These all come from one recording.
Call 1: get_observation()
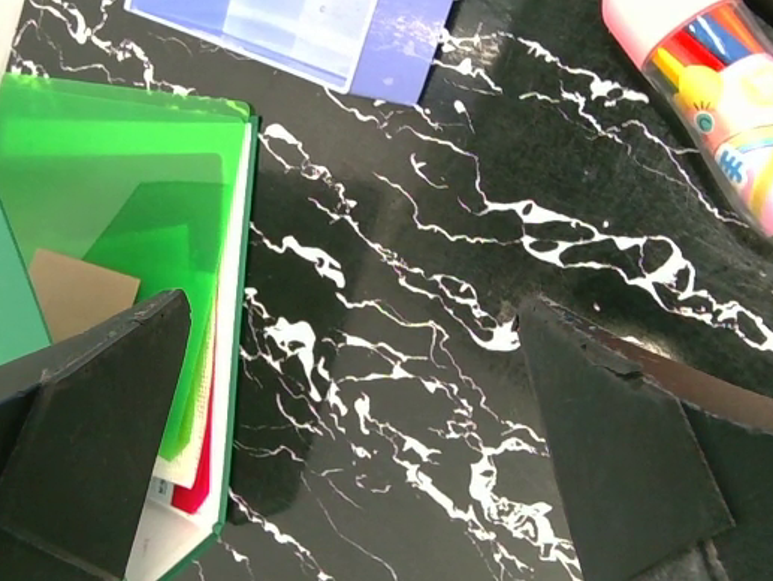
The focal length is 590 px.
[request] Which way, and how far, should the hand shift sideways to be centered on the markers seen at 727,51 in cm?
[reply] Right by 13.7 centimetres.
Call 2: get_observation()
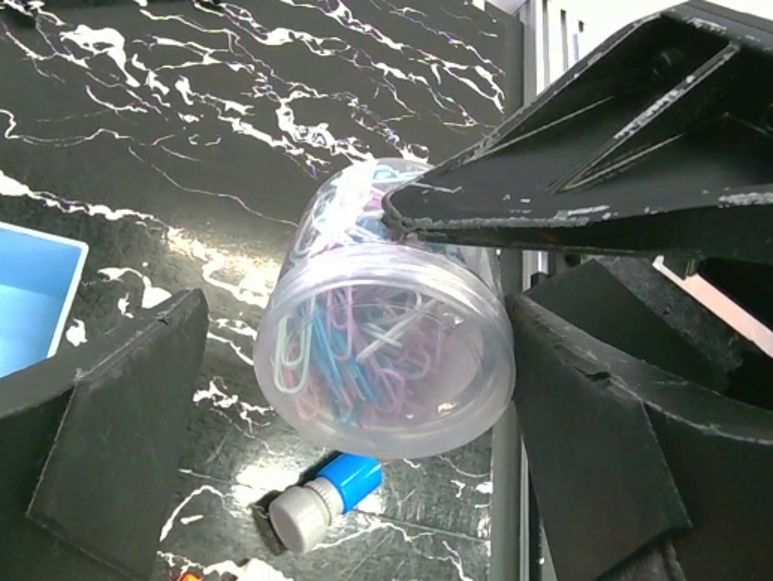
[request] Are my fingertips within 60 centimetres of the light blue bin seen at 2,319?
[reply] Yes.
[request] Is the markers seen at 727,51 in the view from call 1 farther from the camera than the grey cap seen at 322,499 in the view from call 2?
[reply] No.
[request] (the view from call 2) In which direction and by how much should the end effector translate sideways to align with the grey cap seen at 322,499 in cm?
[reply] Left by 2.0 centimetres.
